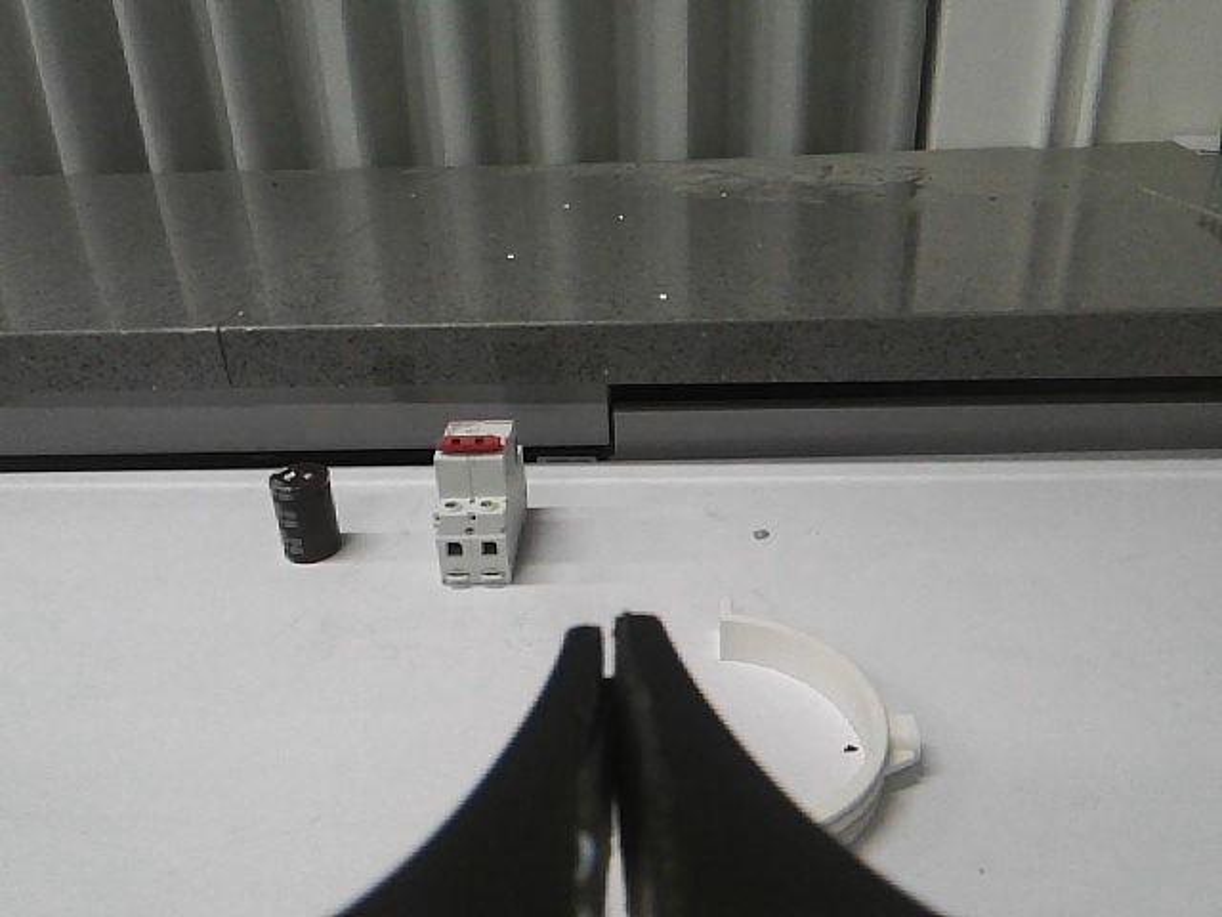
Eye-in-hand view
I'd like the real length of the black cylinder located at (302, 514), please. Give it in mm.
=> ~53 millimeters
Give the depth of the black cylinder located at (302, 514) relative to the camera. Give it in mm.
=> ~492 millimeters
